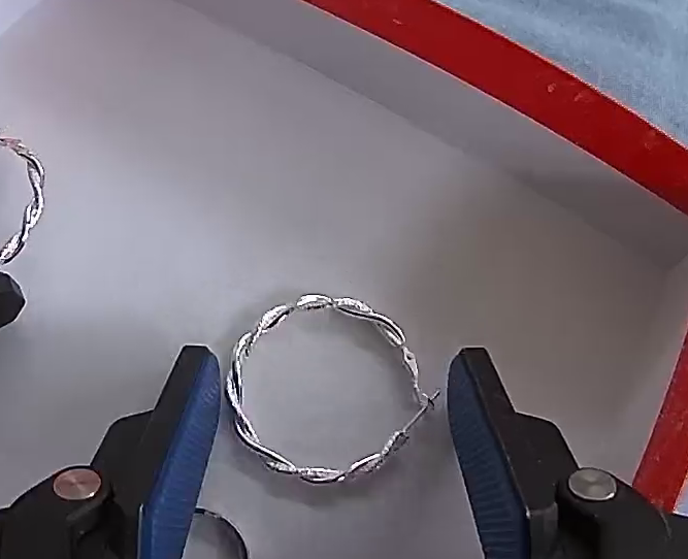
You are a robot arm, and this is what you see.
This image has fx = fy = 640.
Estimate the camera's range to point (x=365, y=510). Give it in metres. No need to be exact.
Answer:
It's about 0.12 m away.
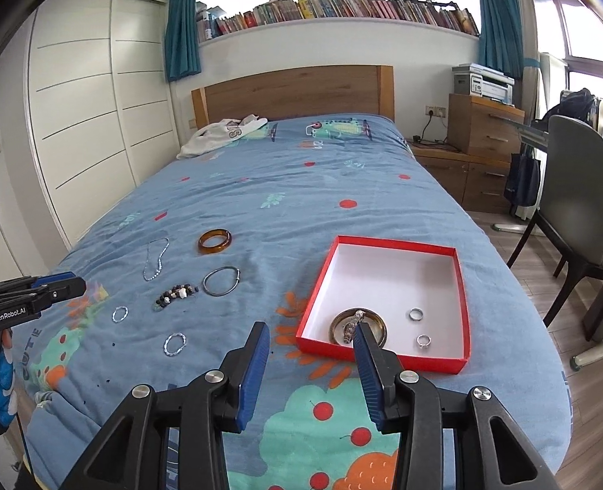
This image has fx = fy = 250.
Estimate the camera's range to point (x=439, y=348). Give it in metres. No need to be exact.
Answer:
It's about 0.26 m away.
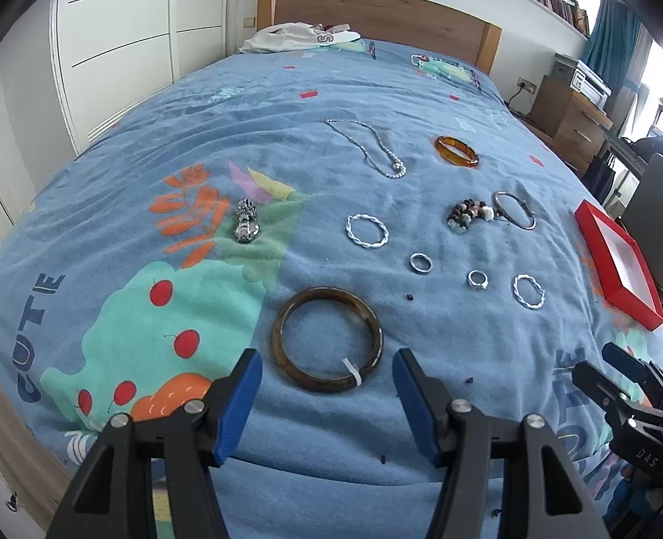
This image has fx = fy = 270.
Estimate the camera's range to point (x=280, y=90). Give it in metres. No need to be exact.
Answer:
It's about 0.46 m away.
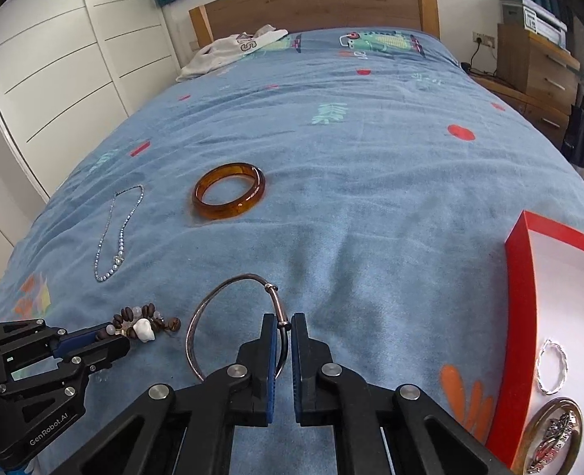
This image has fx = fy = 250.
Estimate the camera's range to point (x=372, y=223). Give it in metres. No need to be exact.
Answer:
It's about 0.19 m away.
